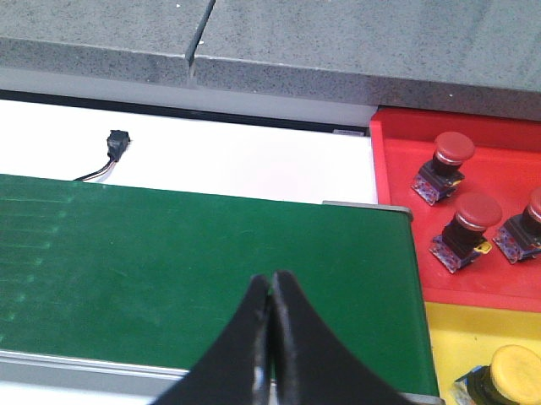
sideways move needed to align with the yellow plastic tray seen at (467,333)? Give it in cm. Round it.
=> Roughly 17 centimeters right for the yellow plastic tray seen at (467,333).
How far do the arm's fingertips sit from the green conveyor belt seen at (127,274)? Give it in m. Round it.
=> Roughly 0.22 meters.
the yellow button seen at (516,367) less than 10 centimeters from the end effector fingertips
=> no
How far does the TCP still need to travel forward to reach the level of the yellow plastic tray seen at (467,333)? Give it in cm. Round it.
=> It's 20 centimeters.
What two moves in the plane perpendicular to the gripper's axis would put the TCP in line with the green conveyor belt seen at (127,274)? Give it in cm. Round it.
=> In the end effector's frame, pointing the fingers straight at the green conveyor belt seen at (127,274) calls for a shift of 11 centimeters left and 9 centimeters down.
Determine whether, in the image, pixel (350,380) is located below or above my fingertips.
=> In the image, pixel (350,380) is below the fingertips.
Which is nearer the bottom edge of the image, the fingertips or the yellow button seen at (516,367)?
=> The yellow button seen at (516,367) is nearer the bottom of the image than the fingertips.
